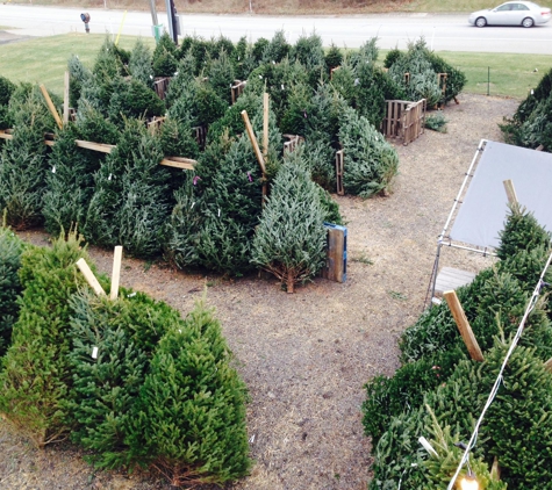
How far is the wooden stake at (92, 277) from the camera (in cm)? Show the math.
Opposite edges: (78, 259), (102, 296)
Physical size ≈ 40.6 cm
Size in pixels = √((102 − 78)² + (296 − 259)²) = 44 px
Focal length ≈ 570 px
Distance = focal length × physical size ÷ size in pixels = 570 × 40.6 ÷ 44 = 526.0 cm
